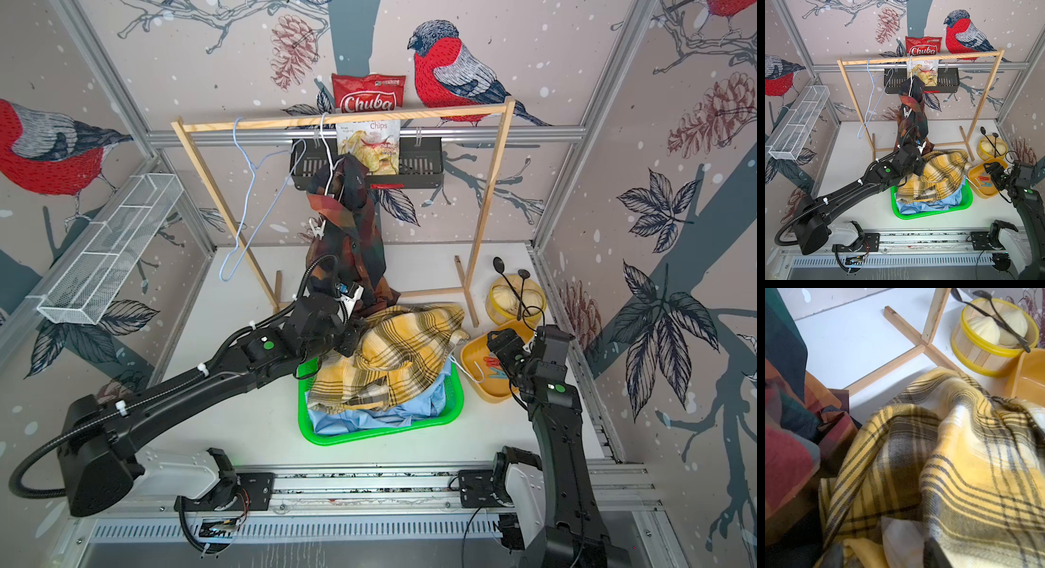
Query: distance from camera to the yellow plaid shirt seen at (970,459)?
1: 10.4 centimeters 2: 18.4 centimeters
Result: 2
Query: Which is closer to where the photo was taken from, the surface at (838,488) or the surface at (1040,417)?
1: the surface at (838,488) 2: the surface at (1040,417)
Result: 1
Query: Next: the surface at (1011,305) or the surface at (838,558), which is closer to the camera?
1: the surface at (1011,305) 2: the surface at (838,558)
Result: 2
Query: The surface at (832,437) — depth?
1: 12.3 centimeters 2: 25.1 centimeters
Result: 2
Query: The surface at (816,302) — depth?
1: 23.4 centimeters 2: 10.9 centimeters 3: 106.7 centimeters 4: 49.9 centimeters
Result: 4
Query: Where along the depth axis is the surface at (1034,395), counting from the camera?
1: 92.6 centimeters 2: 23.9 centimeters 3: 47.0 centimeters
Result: 3
